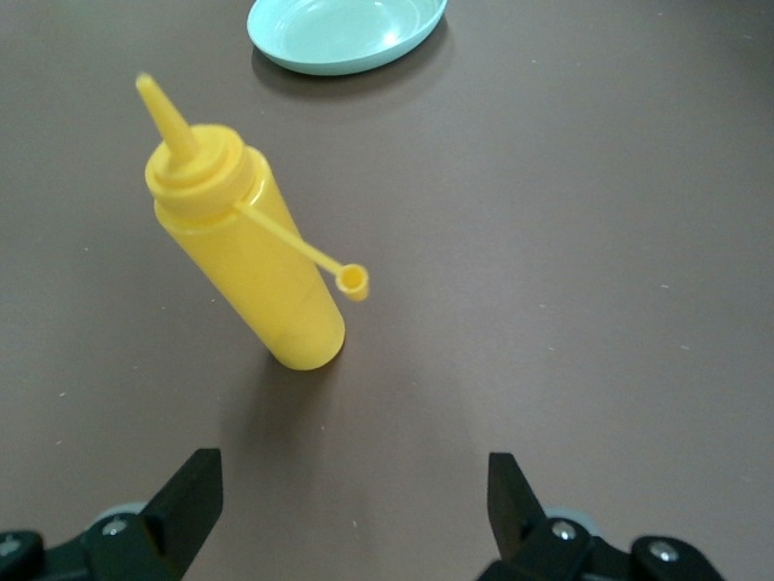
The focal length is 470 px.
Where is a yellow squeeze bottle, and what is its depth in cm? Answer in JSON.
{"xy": [221, 206], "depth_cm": 16.7}
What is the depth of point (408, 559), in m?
0.223
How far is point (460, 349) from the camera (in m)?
0.278
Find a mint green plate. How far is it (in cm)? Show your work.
Pixel: (312, 36)
Edge pixels: (250, 37), (426, 37)
Apparent size = 426 - 250 = 176 px
Physical size: about 17.0 cm
Distance = focal length * physical size / apparent size = 470 * 17.0 / 176 = 45.4 cm
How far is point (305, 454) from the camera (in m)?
0.258
